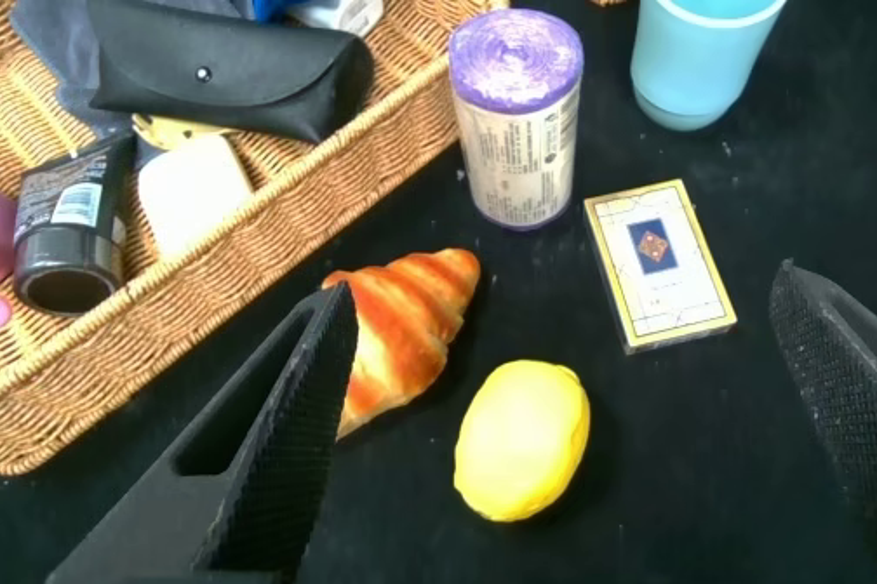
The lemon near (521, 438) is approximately 5.7cm in width.
